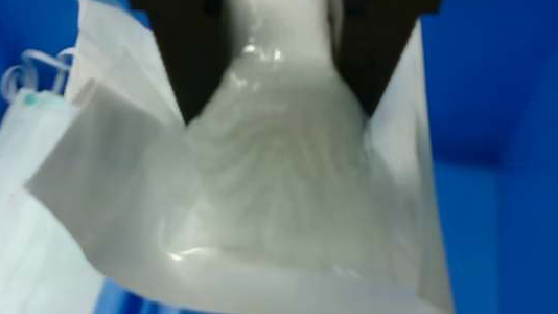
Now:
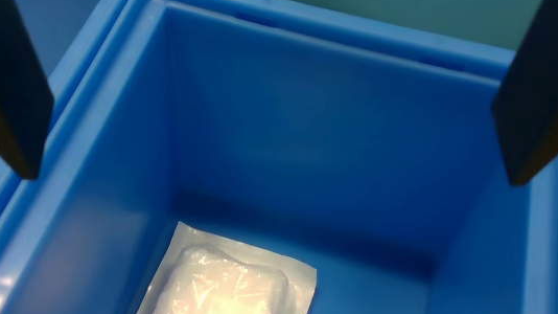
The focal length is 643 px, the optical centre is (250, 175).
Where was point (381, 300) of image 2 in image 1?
[456, 191]
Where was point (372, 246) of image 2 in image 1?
[441, 148]
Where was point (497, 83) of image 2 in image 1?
out of view
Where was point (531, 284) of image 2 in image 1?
out of view
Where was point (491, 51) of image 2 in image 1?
out of view
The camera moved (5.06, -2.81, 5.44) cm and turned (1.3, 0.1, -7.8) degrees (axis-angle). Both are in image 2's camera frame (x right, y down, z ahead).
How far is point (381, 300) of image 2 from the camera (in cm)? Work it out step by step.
Same point in image 1: (456, 191)
Lens distortion: small
Corrected for the turn = (456, 191) rotated by (-1.3, -0.1, 7.8) degrees = (450, 233)
Disparity in x = 450 − 381 = 69 px
Pixels from centre = 450 − 250 = 200 px
Depth = (focal length × move right − pixels from centre × move ahead) / disparity = (643 × 5.06 − 200 × 5.44) / 69 = (3253.58 − 1088) / 69 = 2165.58 / 69 = 31.4 cm
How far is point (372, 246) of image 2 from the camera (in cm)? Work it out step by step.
Same point in image 1: (441, 148)
Lens distortion: small
Corrected for the turn = (441, 148) rotated by (-1.3, -0.1, 7.8) degrees = (441, 189)
Disparity in x = 441 − 372 = 69 px
Pixels from centre = 441 − 250 = 191 px
Depth = (focal length × move right − pixels from centre × move ahead) / disparity = (643 × 5.06 − 191 × 5.44) / 69 = (3253.58 − 1039.04) / 69 = 2214.54 / 69 = 32.1 cm
